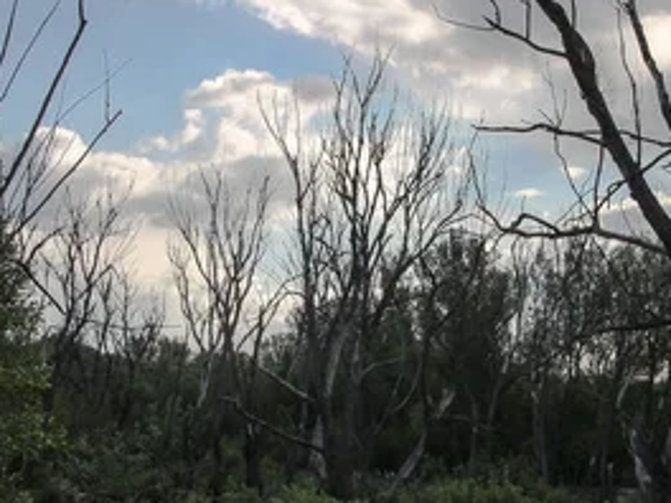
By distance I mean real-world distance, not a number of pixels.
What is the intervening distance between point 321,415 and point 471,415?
59.2 feet

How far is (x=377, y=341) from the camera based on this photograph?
46.8 m

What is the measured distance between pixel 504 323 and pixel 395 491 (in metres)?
19.6

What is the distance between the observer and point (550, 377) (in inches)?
1938

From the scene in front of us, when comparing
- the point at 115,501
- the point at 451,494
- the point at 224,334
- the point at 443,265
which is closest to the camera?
the point at 451,494

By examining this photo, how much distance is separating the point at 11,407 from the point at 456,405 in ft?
117

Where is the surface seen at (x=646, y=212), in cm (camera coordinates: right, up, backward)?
(434, 55, -1589)

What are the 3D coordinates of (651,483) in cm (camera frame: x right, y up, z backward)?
(539, -396, -1946)

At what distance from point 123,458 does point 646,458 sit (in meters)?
18.1

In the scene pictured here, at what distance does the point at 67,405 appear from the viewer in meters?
39.5

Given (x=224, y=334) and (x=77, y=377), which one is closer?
(x=224, y=334)

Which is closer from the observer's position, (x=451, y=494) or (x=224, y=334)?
(x=451, y=494)

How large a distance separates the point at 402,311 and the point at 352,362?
10.1 meters

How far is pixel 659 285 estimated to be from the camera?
4495 centimetres

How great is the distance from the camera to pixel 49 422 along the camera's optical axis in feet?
57.6

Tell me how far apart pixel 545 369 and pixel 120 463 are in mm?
17052

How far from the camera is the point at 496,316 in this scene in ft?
161

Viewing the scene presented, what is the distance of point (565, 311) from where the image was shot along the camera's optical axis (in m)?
50.2

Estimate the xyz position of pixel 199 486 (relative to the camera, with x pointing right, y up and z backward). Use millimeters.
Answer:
(-3947, -6873, -34178)

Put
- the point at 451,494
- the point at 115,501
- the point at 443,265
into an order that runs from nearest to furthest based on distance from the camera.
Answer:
1. the point at 451,494
2. the point at 115,501
3. the point at 443,265

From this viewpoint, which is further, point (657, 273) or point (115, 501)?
point (657, 273)

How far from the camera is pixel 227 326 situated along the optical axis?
1613 inches

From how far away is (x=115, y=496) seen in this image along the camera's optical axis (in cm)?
3064
